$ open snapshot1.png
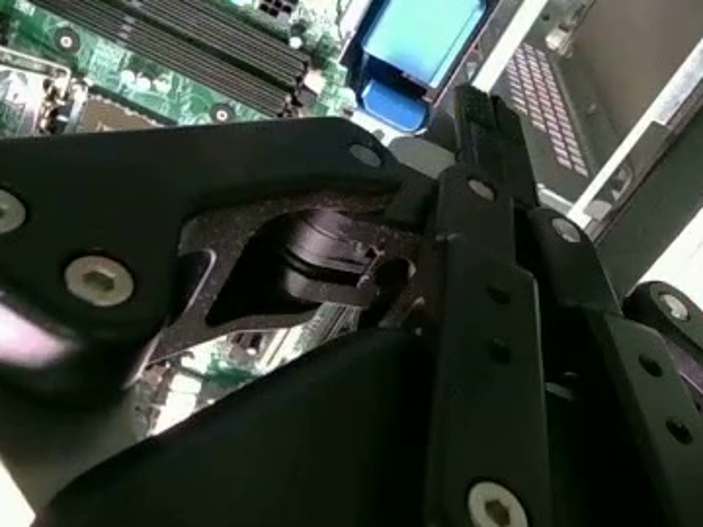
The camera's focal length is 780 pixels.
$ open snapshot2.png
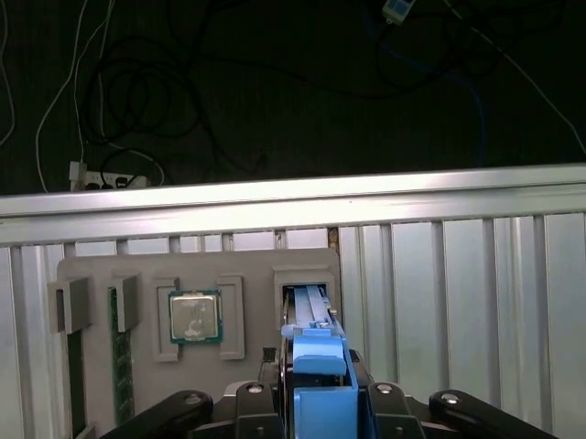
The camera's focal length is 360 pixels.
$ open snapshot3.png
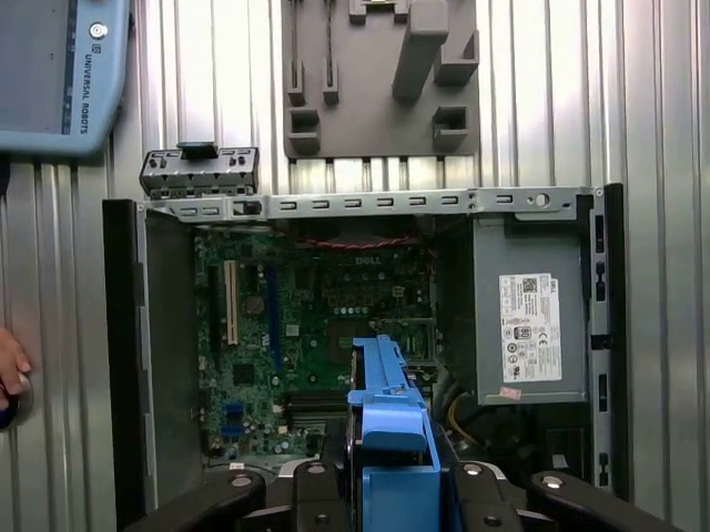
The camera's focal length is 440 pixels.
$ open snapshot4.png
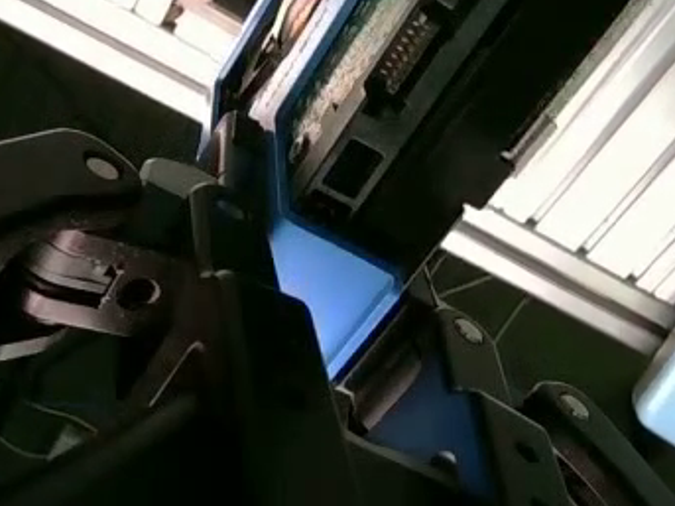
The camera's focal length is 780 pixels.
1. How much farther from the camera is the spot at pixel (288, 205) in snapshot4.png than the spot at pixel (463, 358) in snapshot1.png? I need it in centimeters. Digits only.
5.3
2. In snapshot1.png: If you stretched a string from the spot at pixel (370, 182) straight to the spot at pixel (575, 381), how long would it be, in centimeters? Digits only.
3.9
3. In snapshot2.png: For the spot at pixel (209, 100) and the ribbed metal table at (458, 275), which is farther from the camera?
spot at pixel (209, 100)
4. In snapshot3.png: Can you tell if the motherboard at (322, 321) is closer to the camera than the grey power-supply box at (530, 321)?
no
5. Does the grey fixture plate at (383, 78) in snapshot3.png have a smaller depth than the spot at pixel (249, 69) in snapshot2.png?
yes
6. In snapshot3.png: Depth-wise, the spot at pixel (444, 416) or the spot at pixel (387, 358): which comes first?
spot at pixel (387, 358)
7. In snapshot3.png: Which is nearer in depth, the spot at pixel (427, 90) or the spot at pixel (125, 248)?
spot at pixel (125, 248)
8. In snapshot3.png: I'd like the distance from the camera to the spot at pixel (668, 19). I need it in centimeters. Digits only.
47.2
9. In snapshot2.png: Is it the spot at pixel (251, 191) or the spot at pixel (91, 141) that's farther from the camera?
spot at pixel (91, 141)
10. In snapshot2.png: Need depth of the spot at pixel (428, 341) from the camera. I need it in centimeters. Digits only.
27.8
